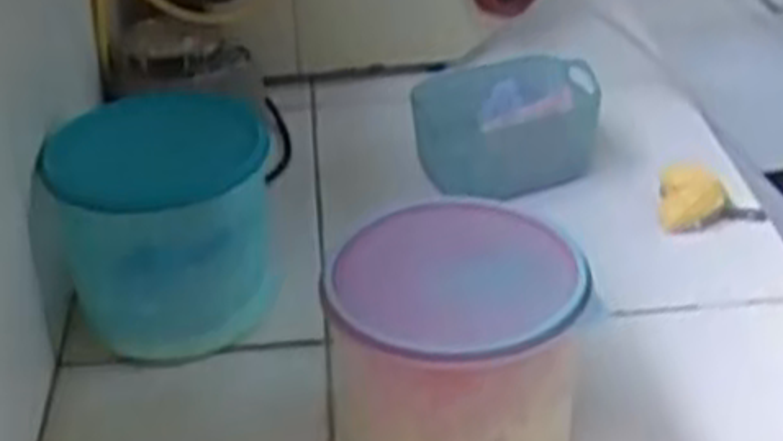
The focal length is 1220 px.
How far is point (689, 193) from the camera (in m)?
1.059
